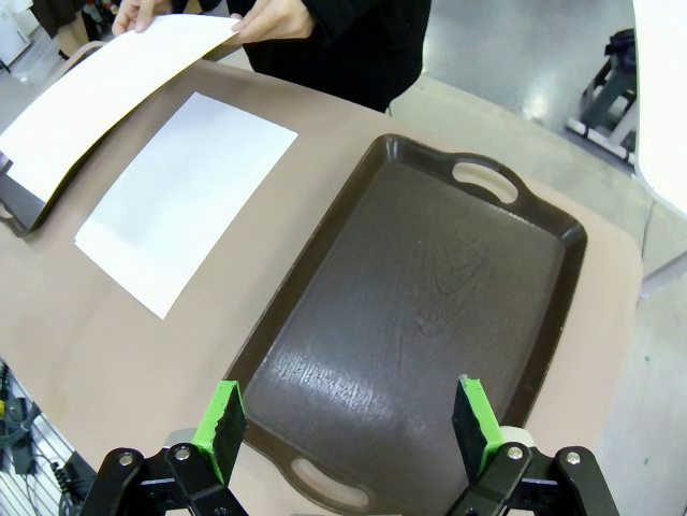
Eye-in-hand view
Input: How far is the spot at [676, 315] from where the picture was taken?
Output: Its depth is about 1.262 meters.
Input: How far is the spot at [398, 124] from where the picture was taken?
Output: Its depth is about 0.501 meters.
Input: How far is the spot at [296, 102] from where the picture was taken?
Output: Its depth is about 0.526 meters.
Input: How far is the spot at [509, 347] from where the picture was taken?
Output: Its depth is about 0.387 meters.
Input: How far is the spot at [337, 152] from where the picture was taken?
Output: Its depth is about 0.489 meters.
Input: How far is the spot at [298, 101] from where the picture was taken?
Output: Its depth is about 0.526 meters.
